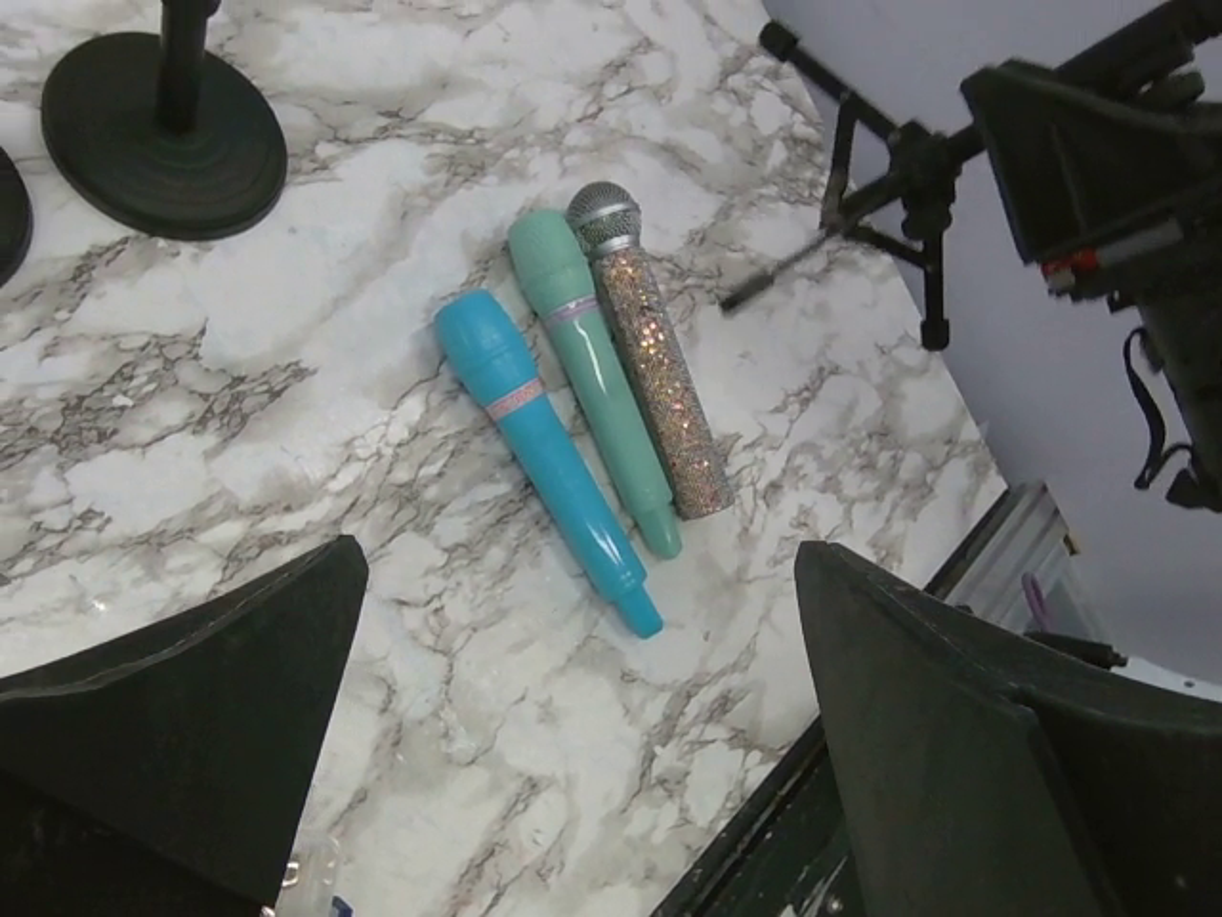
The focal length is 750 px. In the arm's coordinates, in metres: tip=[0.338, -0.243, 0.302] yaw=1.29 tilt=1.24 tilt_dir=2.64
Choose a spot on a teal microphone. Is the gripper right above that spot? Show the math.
Teal microphone: at (545, 249)
Spot straight below the gripper: (306, 644)
Offset right in the picture: about 0.104 m
Offset up in the picture: about 0.237 m
Picture right, in the arm's axes = (cos(yaw), sin(yaw)) = (cos(1.29), sin(1.29)) = (0.277, 0.961)
Picture up, in the arm's axes = (-sin(yaw), cos(yaw)) = (-0.961, 0.277)
Move = offset right * picture right + offset up * picture up = 0.104 * (0.277, 0.961) + 0.237 * (-0.961, 0.277) = (-0.199, 0.166) m
New position = tip + move = (0.338, -0.243) + (-0.199, 0.166) = (0.139, -0.077) m
Distance to move = sqrt((-0.199)^2 + 0.166^2) = 0.259 m
Lined up (within 0.02 m)? 0.259 >= 0.02, so no
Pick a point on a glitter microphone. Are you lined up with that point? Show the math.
Glitter microphone: at (604, 214)
Spot straight below the gripper: (306, 644)
Offset right in the picture: about 0.142 m
Offset up in the picture: about 0.272 m
Picture right, in the arm's axes = (cos(yaw), sin(yaw)) = (cos(1.29), sin(1.29)) = (0.277, 0.961)
Picture up, in the arm's axes = (-sin(yaw), cos(yaw)) = (-0.961, 0.277)
Move = offset right * picture right + offset up * picture up = 0.142 * (0.277, 0.961) + 0.272 * (-0.961, 0.277) = (-0.222, 0.212) m
New position = tip + move = (0.338, -0.243) + (-0.222, 0.212) = (0.116, -0.031) m
Distance to move = sqrt((-0.222)^2 + 0.212^2) = 0.307 m
Lined up (within 0.02 m)? 0.307 >= 0.02, so no
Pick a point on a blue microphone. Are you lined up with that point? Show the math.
Blue microphone: at (485, 348)
Spot straight below the gripper: (306, 644)
Offset right in the picture: about 0.070 m
Offset up in the picture: about 0.162 m
Picture right, in the arm's axes = (cos(yaw), sin(yaw)) = (cos(1.29), sin(1.29)) = (0.277, 0.961)
Picture up, in the arm's axes = (-sin(yaw), cos(yaw)) = (-0.961, 0.277)
Move = offset right * picture right + offset up * picture up = 0.070 * (0.277, 0.961) + 0.162 * (-0.961, 0.277) = (-0.136, 0.112) m
New position = tip + move = (0.338, -0.243) + (-0.136, 0.112) = (0.202, -0.131) m
Distance to move = sqrt((-0.136)^2 + 0.112^2) = 0.176 m
Lined up (within 0.02 m)? 0.176 >= 0.02, so no
